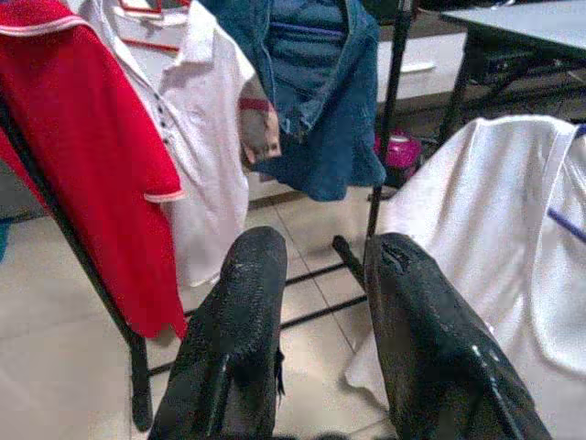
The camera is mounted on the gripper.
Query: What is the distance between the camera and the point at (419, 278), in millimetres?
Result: Looks like 73mm.
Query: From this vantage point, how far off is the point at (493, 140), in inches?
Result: Its depth is about 15.6in.
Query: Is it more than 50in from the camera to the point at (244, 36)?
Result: no
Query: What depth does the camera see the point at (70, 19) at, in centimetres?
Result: It's about 41.4cm away.
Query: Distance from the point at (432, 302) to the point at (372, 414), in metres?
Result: I get 0.865m.
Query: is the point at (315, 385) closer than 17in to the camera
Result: no
